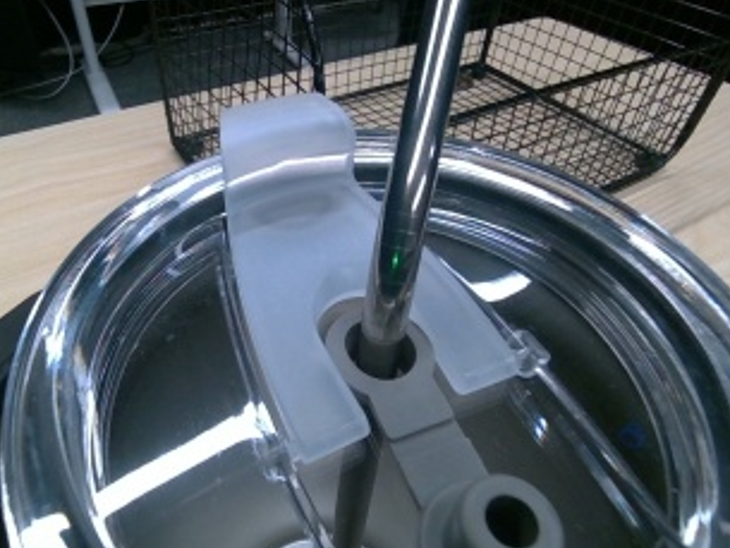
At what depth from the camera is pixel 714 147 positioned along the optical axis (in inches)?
18.86

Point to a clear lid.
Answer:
(166, 379)

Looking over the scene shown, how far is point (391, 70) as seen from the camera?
0.557 m

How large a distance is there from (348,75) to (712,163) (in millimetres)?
335

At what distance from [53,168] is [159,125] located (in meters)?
0.094

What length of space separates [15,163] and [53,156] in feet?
0.090

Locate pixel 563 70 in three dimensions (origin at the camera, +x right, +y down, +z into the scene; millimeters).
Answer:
(218, -226, 596)

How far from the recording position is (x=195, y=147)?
38.3 cm

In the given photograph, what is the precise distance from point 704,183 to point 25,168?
20.67 inches

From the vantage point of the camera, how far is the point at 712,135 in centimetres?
49.6

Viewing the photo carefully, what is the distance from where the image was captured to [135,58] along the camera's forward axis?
190.5 cm

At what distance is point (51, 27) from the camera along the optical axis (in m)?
1.754

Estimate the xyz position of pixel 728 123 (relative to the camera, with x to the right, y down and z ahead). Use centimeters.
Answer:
(33.7, -14.1, 51.5)

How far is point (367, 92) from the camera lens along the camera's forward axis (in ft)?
1.691

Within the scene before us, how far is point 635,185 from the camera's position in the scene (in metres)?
0.424
